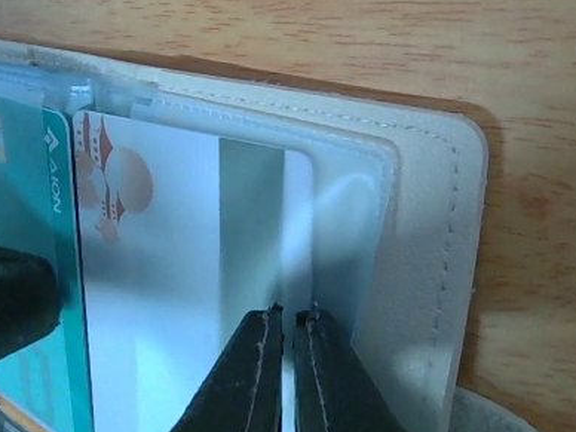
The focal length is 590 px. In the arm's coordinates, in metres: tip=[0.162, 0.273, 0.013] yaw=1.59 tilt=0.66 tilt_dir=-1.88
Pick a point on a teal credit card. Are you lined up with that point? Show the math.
Teal credit card: at (3, 150)
Where the gripper would land, going straight down: (288, 342)
Error right in the image ~ -0.076 m
Error up in the image ~ 0.021 m
Image right, in the arm's axes = (cos(yaw), sin(yaw)) = (cos(1.59), sin(1.59)) = (-0.019, 1.000)
Image up, in the arm's axes = (-sin(yaw), cos(yaw)) = (-1.000, -0.019)
Move = error right * image right + error up * image up = -0.076 * (-0.019, 1.000) + 0.021 * (-1.000, -0.019) = (-0.020, -0.076) m
New position = tip + move = (0.162, 0.273) + (-0.020, -0.076) = (0.142, 0.197) m
Distance to move = sqrt((-0.020)**2 + (-0.076)**2) = 0.079 m
Lined up (within 0.02 m)? 0.079 >= 0.02, so no
